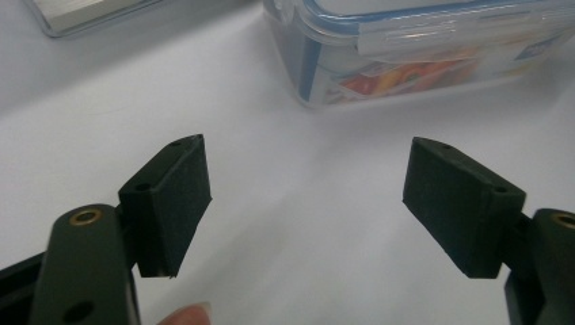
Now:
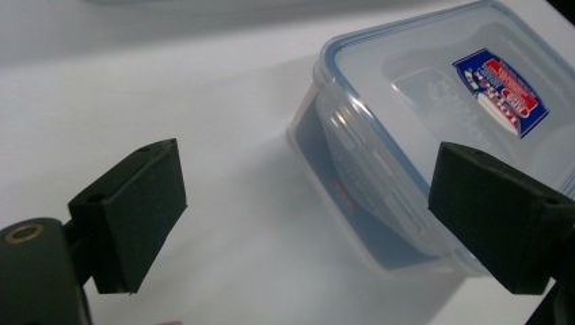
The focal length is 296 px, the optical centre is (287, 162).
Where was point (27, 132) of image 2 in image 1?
[25, 168]
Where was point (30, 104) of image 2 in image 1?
[24, 144]
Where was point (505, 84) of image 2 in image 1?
out of view
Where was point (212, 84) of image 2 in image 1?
[187, 83]
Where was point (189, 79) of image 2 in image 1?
[164, 84]
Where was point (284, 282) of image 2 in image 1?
[292, 256]
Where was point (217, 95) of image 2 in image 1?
[194, 92]
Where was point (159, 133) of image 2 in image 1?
[143, 141]
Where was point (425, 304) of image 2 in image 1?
hidden
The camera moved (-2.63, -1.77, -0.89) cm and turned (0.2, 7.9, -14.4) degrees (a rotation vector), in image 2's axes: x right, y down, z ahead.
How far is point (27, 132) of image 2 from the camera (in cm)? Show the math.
Match in image 1: (25, 168)
Lens distortion: small
Without the rotation = (25, 168) rotated by (-0.2, -7.9, 14.4) degrees = (-50, 89)
Shift in x = -50 - 27 = -77 px
Pixels from centre = -50 - 287 = -337 px
Depth = (focal length * move right - pixels from centre * move ahead) / shift = (296 * (-2.63) - (-337) * (-0.89)) / (-77) = (-778.48 - 299.93) / (-77) = -1078.41 / (-77) = 14.0 cm
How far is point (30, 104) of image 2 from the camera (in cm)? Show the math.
Match in image 1: (24, 144)
Lens distortion: small
Without the rotation = (24, 144) rotated by (-0.2, -7.9, 14.4) degrees = (-44, 62)
Shift in x = -44 - 30 = -74 px
Pixels from centre = -44 - 287 = -331 px
Depth = (focal length * move right - pixels from centre * move ahead) / shift = (296 * (-2.63) - (-331) * (-0.89)) / (-74) = (-778.48 - 294.59) / (-74) = -1073.07 / (-74) = 14.5 cm
